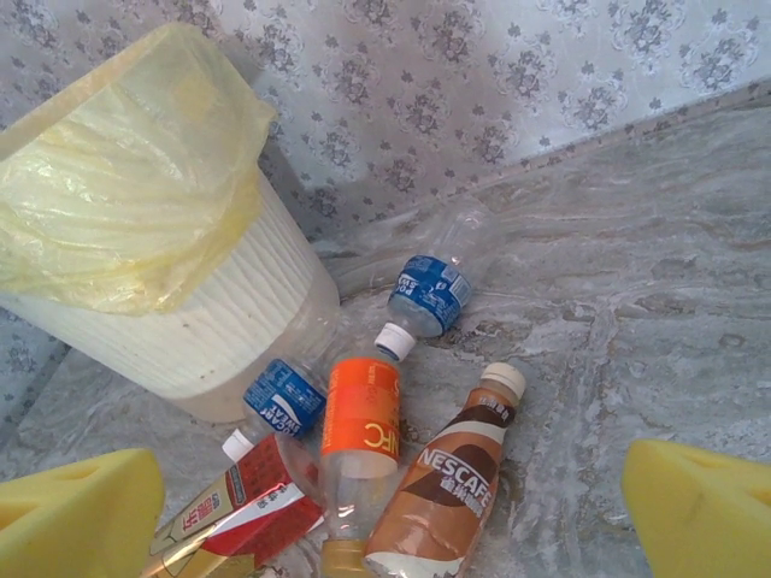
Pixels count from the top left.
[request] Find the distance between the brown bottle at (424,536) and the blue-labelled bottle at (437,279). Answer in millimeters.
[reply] About 205 millimeters.
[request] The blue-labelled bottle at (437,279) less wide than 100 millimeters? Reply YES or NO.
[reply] YES.
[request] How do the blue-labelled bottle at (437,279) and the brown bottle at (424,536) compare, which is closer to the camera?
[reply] The brown bottle.
